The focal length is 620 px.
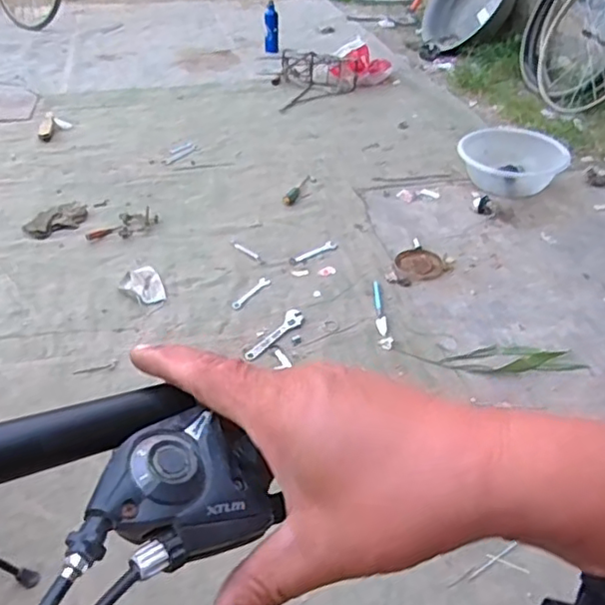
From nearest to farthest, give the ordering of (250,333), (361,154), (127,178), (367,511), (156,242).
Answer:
(367,511) → (250,333) → (156,242) → (127,178) → (361,154)

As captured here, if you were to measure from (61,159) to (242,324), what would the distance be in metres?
0.968

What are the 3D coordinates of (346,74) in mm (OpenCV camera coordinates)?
(186, -954, 2574)

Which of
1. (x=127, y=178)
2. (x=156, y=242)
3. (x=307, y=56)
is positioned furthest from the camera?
(x=307, y=56)

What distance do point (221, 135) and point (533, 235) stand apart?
110.6 centimetres

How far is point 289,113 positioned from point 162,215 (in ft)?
2.848

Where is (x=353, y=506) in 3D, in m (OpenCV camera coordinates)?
(0.019, 0.074, 0.224)

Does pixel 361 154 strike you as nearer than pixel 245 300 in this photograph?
No

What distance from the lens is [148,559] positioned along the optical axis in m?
0.225

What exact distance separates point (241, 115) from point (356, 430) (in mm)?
2242

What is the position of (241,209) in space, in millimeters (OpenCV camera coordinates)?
(-180, -274, 1804)

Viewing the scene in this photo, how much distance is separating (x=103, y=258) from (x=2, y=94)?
1.175 metres

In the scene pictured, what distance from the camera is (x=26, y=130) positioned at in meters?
2.095

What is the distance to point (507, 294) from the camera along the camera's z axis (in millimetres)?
1511

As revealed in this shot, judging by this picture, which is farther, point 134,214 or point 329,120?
point 329,120

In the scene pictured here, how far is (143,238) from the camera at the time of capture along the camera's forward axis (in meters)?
1.654

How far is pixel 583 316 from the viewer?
4.827ft

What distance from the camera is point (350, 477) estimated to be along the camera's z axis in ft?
0.739

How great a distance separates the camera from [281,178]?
6.418ft

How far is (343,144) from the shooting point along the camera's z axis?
2.168 m

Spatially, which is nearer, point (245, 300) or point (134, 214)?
point (245, 300)

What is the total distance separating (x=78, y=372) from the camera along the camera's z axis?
4.181ft

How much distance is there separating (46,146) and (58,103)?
1.233ft
